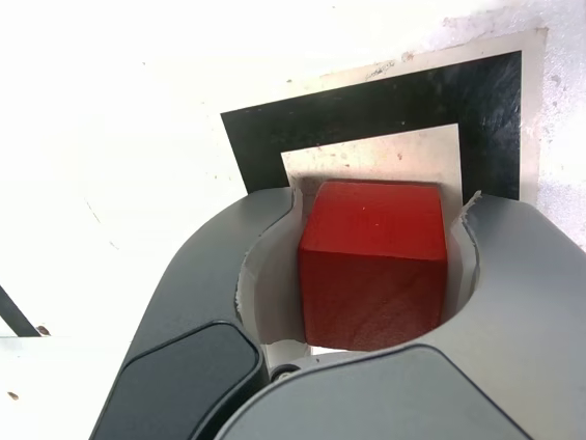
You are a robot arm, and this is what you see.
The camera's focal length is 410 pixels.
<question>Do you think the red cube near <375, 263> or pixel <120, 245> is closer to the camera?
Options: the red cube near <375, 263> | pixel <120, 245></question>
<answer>the red cube near <375, 263></answer>
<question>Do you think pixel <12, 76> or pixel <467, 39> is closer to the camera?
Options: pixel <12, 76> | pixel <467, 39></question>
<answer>pixel <467, 39></answer>
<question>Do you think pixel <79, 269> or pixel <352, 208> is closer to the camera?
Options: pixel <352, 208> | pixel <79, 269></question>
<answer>pixel <352, 208></answer>
